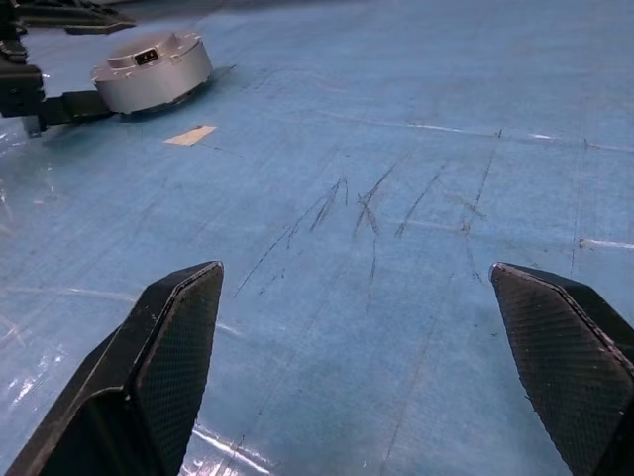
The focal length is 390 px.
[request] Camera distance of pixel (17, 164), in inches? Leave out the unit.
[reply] 12.0
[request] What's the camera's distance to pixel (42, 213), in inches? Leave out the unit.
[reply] 9.3
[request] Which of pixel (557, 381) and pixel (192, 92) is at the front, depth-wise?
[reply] pixel (557, 381)
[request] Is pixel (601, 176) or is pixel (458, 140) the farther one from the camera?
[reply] pixel (458, 140)
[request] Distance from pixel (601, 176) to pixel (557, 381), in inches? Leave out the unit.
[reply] 4.8
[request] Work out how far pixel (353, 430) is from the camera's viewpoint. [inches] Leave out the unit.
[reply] 4.3
